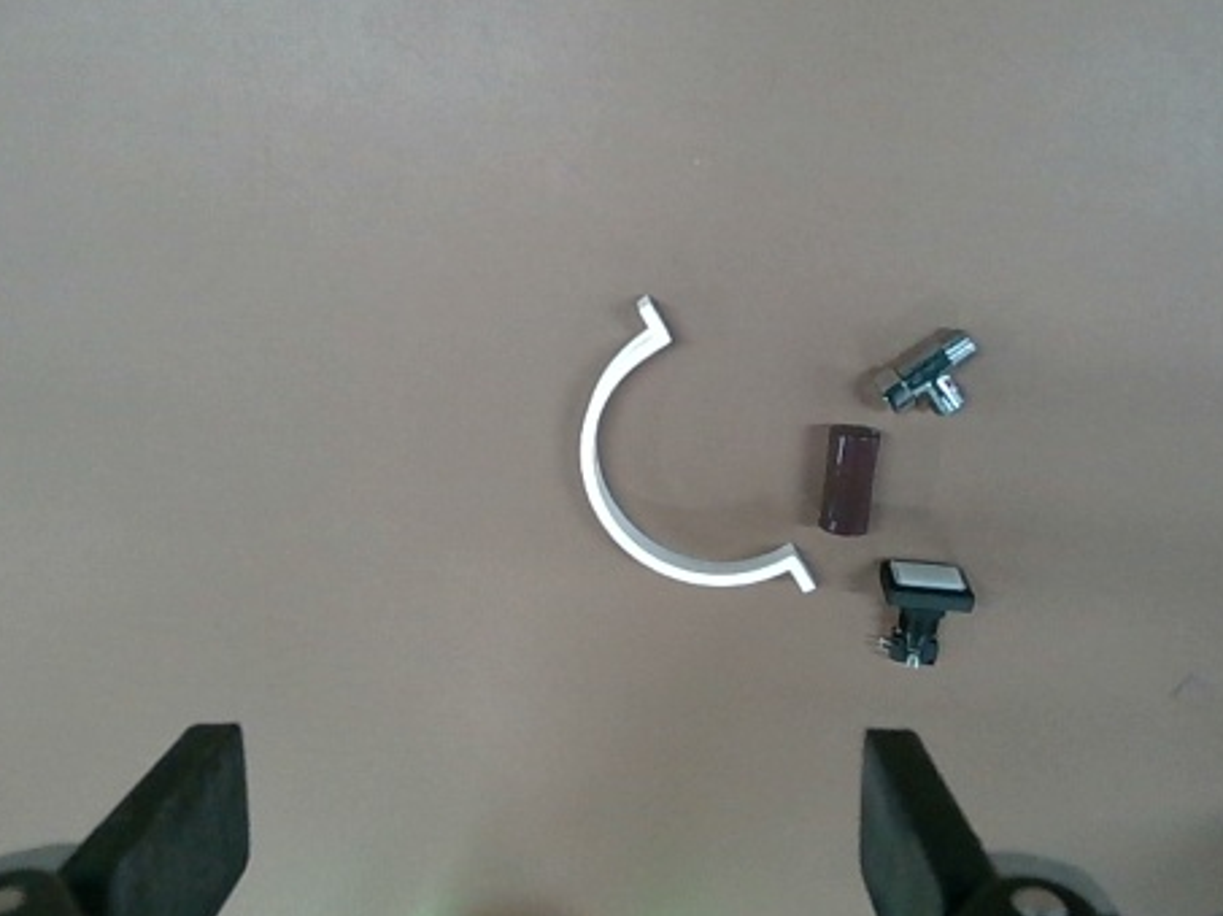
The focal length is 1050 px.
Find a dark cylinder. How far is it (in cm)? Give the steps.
Location: (854, 447)
Edges: (842, 534), (856, 424)
Apparent size = √((856 − 842)² + (534 − 424)²) = 111 px
True size ≈ 6.5 cm
Distance from the camera = focal length × true size / apparent size = 1050 × 6.5 / 111 = 61.5 cm
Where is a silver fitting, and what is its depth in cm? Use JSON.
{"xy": [919, 379], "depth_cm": 59.5}
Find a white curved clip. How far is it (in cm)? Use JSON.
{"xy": [776, 563], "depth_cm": 61.9}
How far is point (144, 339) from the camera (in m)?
0.639
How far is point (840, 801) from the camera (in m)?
0.675
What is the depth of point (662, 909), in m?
0.700
